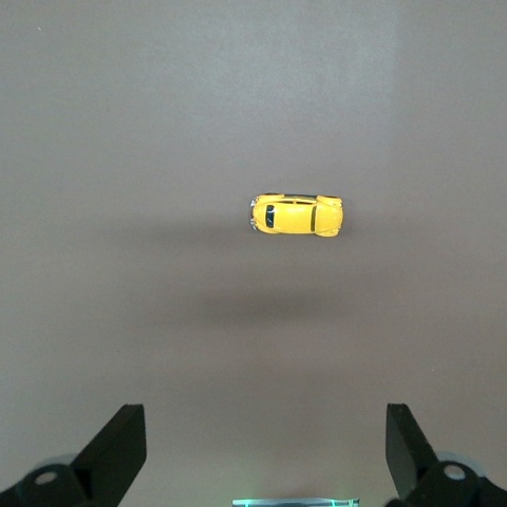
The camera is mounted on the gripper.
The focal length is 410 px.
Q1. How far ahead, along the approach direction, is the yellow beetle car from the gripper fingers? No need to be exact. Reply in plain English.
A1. The gripper's remaining advance to be level with the yellow beetle car is 308 mm.

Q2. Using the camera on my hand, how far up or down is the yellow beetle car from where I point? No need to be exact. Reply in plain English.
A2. In end-effector coordinates, the vertical delta from the gripper's pointing axis to the yellow beetle car is 86 mm up.

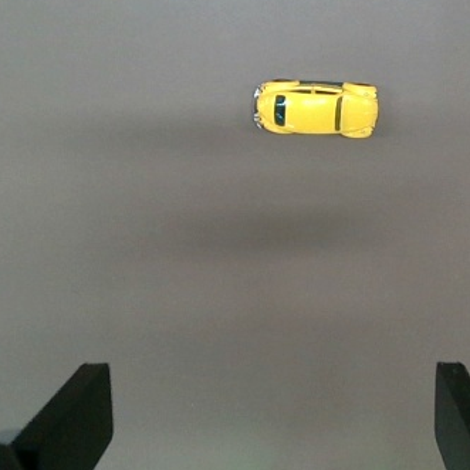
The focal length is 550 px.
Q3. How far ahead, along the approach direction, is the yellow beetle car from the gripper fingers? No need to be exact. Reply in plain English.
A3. The gripper's remaining advance to be level with the yellow beetle car is 308 mm.

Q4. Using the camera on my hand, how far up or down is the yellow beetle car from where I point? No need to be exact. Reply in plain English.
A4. In end-effector coordinates, the vertical delta from the gripper's pointing axis to the yellow beetle car is 86 mm up.

